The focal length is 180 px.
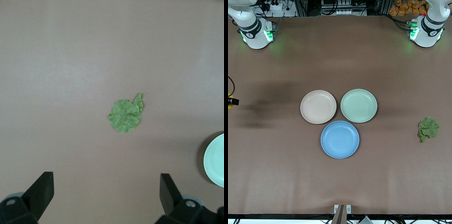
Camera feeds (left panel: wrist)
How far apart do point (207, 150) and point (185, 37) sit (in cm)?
38.4

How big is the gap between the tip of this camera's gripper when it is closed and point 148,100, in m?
0.476

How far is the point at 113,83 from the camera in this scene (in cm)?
61.5

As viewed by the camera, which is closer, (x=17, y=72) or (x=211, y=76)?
(x=211, y=76)

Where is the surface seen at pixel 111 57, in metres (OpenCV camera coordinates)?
(-0.002, -0.184, 0.608)

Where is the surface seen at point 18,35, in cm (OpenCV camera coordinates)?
(-31.8, -26.1, 62.5)

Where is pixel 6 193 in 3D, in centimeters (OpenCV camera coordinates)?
(-39.3, 30.4, 68.1)

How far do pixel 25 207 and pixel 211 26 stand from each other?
2.254 ft

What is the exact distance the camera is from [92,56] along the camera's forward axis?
613 mm

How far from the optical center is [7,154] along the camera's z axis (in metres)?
0.667

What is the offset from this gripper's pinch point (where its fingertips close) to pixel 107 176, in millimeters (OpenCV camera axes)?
(-13, 170, 482)

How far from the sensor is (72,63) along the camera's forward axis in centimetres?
62.0

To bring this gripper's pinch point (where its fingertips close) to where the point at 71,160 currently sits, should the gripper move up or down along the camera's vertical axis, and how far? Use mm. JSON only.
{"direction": "down", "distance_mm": 109}

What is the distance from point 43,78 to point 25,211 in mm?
587

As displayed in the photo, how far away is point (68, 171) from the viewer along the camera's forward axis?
2.150 ft

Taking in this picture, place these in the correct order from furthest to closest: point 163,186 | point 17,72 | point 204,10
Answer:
point 17,72 → point 204,10 → point 163,186

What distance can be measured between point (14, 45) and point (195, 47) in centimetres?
61.1

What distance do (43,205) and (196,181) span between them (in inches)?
24.66

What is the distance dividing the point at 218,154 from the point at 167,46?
40.5 centimetres

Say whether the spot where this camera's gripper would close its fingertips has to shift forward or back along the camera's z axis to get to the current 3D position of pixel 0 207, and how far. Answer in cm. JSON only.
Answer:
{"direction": "back", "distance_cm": 6.0}

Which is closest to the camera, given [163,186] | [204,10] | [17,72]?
[163,186]

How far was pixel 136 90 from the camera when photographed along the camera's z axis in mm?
612

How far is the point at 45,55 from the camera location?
0.624 meters

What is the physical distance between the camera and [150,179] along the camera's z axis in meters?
0.635

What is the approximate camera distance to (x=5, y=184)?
67.8 centimetres

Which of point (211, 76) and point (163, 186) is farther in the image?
point (211, 76)
